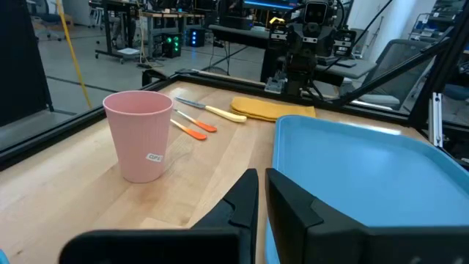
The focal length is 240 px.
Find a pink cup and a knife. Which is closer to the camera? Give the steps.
Pink cup: at (142, 146), depth ≈ 29.4 cm
Knife: at (237, 118), depth ≈ 54.0 cm
Depths: 29.4 < 54.0
Answer: pink cup
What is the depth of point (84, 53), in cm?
406.3
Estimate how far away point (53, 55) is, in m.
3.748
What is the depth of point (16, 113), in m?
1.972
